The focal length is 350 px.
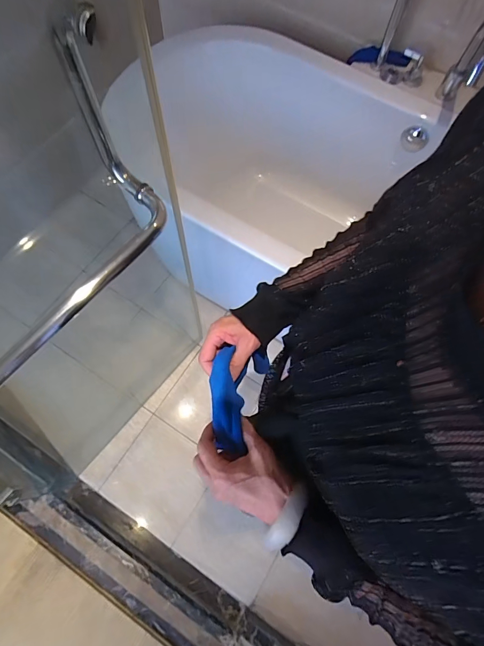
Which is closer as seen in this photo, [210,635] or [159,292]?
[210,635]

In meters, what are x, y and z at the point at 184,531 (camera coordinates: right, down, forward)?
(-0.187, 0.678, 1.144)

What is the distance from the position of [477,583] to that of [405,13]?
1.362 metres

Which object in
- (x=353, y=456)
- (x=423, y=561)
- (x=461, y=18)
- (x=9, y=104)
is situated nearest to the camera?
(x=423, y=561)

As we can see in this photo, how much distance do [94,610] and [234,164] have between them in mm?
1601

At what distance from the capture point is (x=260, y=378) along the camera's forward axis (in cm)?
52.8

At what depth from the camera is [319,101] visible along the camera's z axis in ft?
3.902

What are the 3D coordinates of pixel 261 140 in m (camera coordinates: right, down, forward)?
(0.074, -0.688, 1.327)

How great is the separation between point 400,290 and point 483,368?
0.071 m

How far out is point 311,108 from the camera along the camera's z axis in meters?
1.225

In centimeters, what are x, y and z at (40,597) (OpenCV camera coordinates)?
(-62.0, 84.5, 108.5)

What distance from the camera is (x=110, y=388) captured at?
1.301 meters

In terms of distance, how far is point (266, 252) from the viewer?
2.852 ft

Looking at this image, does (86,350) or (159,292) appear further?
(159,292)

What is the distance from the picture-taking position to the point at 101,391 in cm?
129.6

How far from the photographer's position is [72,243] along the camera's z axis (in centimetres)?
148.4

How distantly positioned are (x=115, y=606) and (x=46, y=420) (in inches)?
25.16

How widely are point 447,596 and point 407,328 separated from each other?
0.144m

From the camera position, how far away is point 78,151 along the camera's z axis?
143.2 centimetres

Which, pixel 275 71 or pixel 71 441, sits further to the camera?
pixel 71 441

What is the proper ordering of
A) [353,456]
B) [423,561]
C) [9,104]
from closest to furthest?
[423,561], [353,456], [9,104]

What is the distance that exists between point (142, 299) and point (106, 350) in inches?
9.67

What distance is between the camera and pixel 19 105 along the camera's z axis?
3.862 ft
